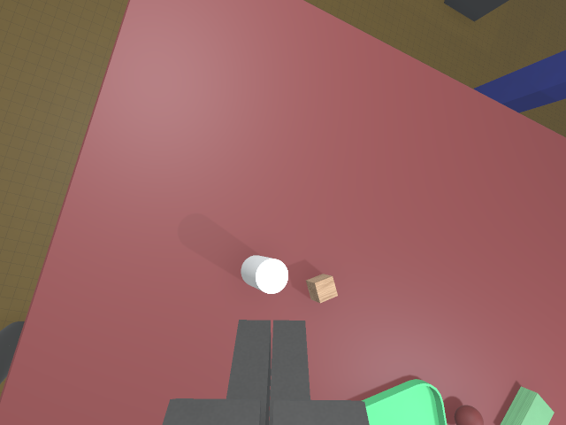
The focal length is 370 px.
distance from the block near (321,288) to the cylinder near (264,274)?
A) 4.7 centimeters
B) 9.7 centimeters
B

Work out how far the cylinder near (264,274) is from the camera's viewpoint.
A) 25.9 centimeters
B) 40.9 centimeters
B

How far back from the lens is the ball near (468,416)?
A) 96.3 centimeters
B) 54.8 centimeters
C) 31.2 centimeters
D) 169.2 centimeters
B

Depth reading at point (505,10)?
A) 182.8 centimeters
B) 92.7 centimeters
A

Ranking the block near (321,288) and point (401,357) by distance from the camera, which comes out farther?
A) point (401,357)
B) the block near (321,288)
A

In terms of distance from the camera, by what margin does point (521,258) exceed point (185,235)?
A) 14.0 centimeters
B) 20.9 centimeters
B

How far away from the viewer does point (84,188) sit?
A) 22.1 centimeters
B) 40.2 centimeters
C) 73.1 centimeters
B

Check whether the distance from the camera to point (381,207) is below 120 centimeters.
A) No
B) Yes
B

